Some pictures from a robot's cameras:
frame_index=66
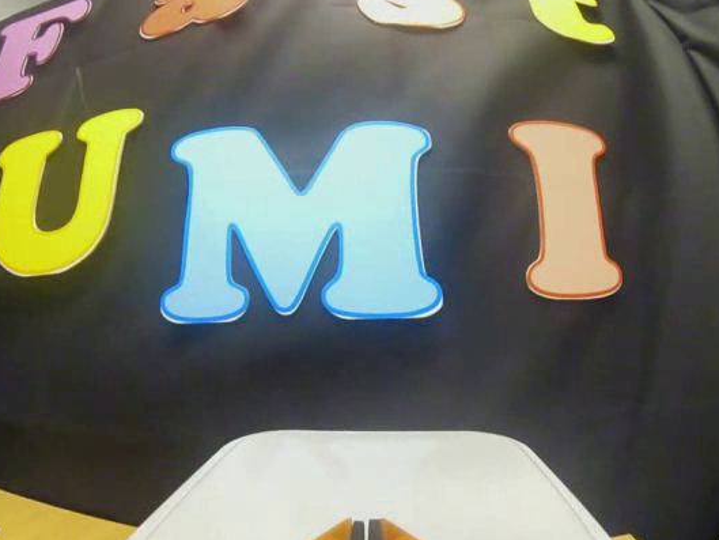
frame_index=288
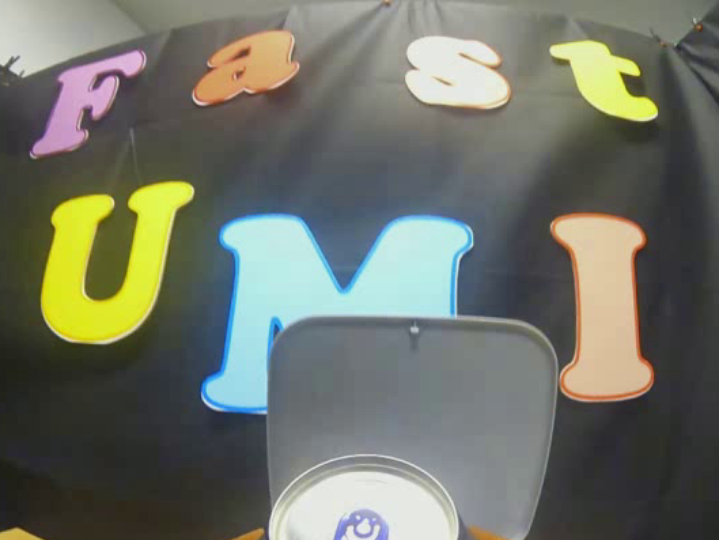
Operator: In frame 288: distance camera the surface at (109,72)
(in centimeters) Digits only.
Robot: 79.4
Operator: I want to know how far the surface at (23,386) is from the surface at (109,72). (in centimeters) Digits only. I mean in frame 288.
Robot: 78.9
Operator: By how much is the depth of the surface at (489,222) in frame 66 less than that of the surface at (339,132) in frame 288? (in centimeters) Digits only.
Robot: 12.3
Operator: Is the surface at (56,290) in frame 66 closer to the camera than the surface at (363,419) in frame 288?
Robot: no
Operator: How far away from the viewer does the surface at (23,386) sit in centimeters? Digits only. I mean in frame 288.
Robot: 56.2
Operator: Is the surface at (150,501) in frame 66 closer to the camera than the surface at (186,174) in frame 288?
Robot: yes
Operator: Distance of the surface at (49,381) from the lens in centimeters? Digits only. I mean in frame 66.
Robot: 53.4
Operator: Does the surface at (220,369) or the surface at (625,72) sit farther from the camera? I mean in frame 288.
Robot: surface at (625,72)
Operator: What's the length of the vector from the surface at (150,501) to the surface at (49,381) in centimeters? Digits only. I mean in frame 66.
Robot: 26.8
